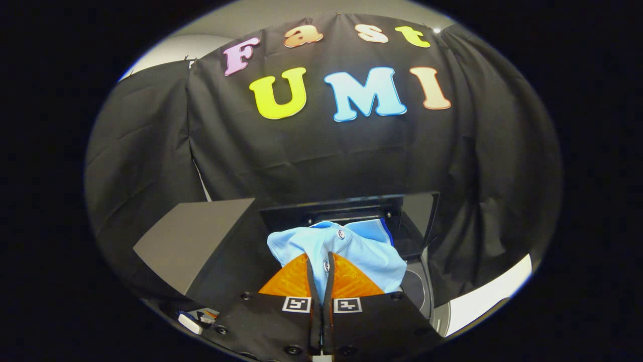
**Question:** Does this frame include the grey flat panel?
**Answer:** yes

**Question:** quick q: pixel column 238, row 117 under 40cm from the cam?
**Answer:** no

